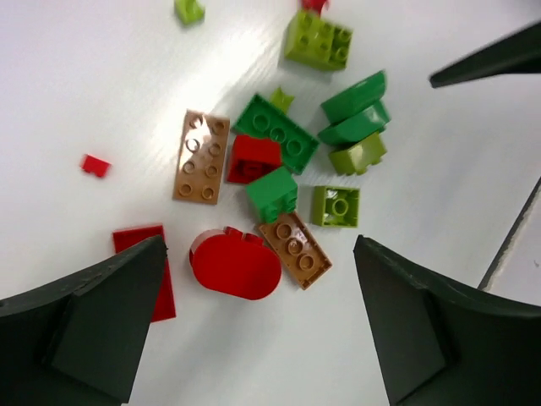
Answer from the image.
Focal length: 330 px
true distance the surface at x=302, y=386 to the surface at x=164, y=370 - 114 millimetres.
the surface at x=306, y=359 camera distance - 277 millimetres.
the surface at x=215, y=81-the surface at x=336, y=375 closer to camera - The surface at x=215, y=81.
camera range to the surface at x=62, y=42 - 215 millimetres.
the surface at x=164, y=370 range from camera - 242 millimetres.
camera range to the surface at x=302, y=386 - 277 millimetres.
range to the surface at x=46, y=353 - 73 millimetres.
dist the surface at x=62, y=42 to the surface at x=336, y=375 - 329 millimetres.
